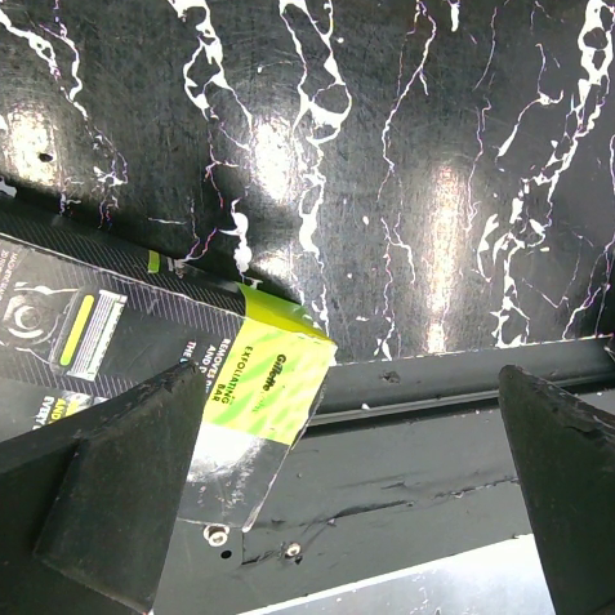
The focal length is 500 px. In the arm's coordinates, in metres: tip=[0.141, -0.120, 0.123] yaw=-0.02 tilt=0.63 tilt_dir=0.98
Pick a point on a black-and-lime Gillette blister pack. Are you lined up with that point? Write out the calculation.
Black-and-lime Gillette blister pack: at (66, 315)
Where the gripper would land if lowered vertically: (272, 274)
Offset right in the picture ~ -0.083 m
Offset up in the picture ~ 0.006 m, after correcting for the viewing angle (in raw pixels, the point is below the landing spot)
Picture right, in the arm's axes = (cos(yaw), sin(yaw)) = (cos(-0.02), sin(-0.02)) = (1.000, -0.020)
Picture up, in the arm's axes = (-sin(yaw), cos(yaw)) = (0.020, 1.000)
Move = offset right * picture right + offset up * picture up = -0.083 * (1.000, -0.020) + 0.006 * (0.020, 1.000) = (-0.083, 0.008) m
Target = tip + move = (0.141, -0.120) + (-0.083, 0.008) = (0.058, -0.112) m
Length of the move = sqrt((-0.083)**2 + 0.008**2) = 0.083 m
Lined up (within 0.02 m)? 0.083 >= 0.02, so no
